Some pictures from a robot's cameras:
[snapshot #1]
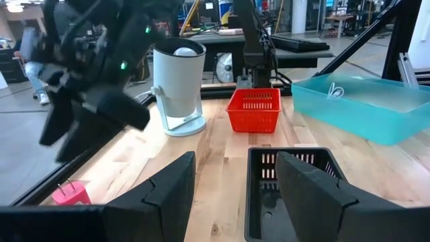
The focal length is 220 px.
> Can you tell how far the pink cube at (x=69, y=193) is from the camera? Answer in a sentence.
From the viewpoint of this photo, the pink cube at (x=69, y=193) is 0.289 m away.
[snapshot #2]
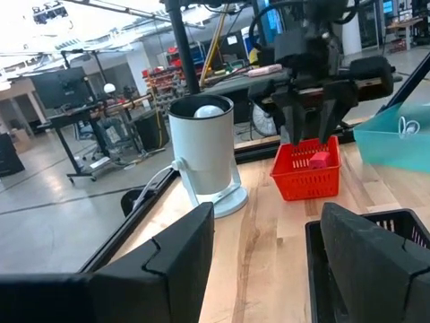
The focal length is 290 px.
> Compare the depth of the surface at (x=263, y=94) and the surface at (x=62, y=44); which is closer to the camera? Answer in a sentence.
Of the surface at (x=263, y=94) and the surface at (x=62, y=44), the camera is closer to the surface at (x=263, y=94).
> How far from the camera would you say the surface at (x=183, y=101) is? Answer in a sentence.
In this image, the depth of the surface at (x=183, y=101) is roughly 0.496 m.
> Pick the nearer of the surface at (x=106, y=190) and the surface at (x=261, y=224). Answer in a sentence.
Of the surface at (x=106, y=190) and the surface at (x=261, y=224), the lower depth value goes to the surface at (x=261, y=224).
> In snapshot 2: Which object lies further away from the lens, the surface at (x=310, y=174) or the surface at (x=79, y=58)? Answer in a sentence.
Comparing how far the surface at (x=310, y=174) and the surface at (x=79, y=58) are from the camera, the farther is the surface at (x=79, y=58).
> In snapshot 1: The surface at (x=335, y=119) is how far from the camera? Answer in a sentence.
From the lens, the surface at (x=335, y=119) is about 0.470 m away.
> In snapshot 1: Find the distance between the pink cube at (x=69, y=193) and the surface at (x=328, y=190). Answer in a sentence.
The pink cube at (x=69, y=193) and the surface at (x=328, y=190) sit about 0.329 m from each other.
